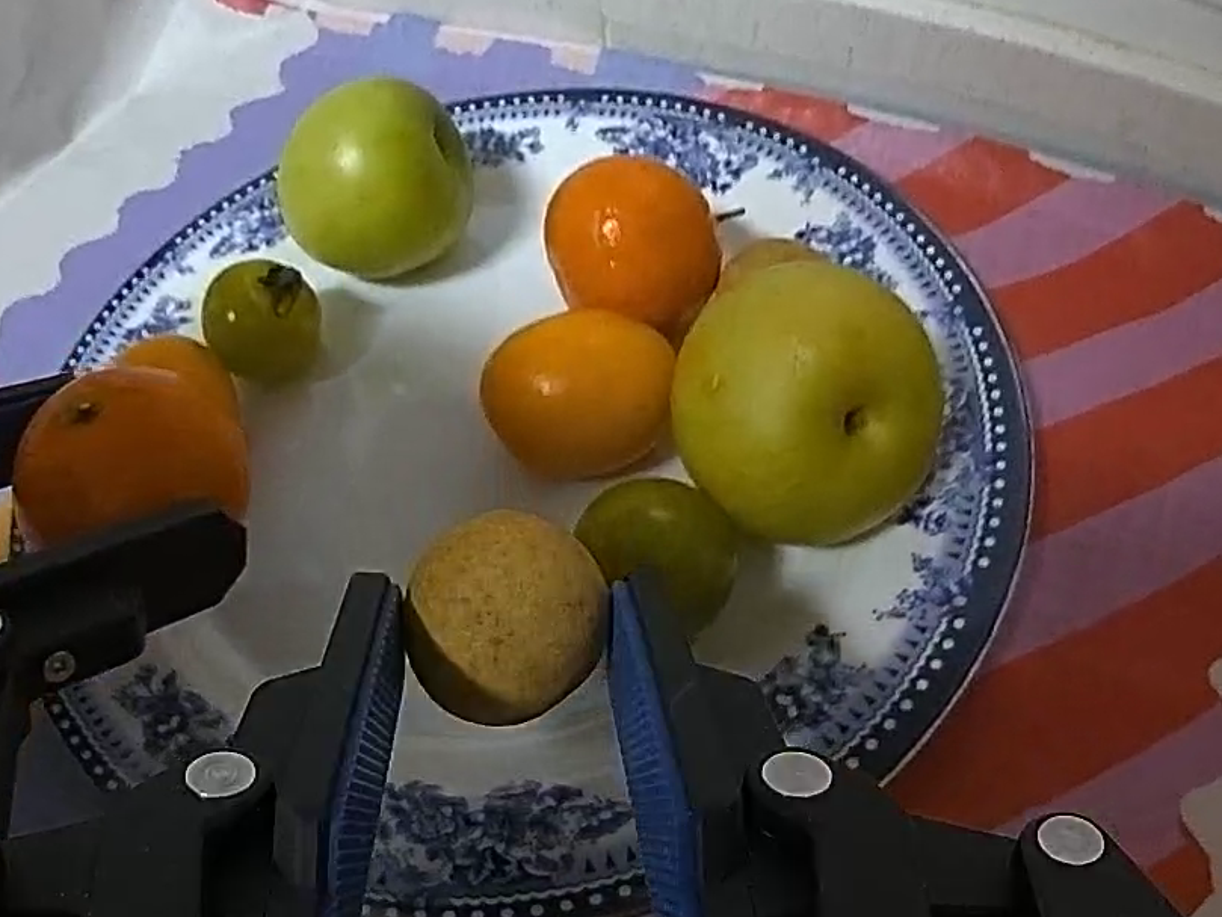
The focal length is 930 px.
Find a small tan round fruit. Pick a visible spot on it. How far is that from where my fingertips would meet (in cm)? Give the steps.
Where the fingertips would meet: at (512, 603), depth ≈ 12.9 cm
Small tan round fruit: at (503, 615), depth ≈ 11.1 cm
Ahead = object depth − fingertip depth = 11.1 − 12.9 = -1.8 cm
Right of the fingertips ≈ -0.1 cm
Down from the fingertips ≈ -0.4 cm
Distance = √(ahead² + right² + down²) = √((-1.8)² + (-0.1)² + (-0.4)²) = 1.8 cm
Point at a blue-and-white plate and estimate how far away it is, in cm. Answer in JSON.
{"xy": [973, 398], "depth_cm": 16.6}
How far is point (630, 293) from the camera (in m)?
0.18
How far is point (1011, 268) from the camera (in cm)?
20.3
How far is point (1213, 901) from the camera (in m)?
0.10
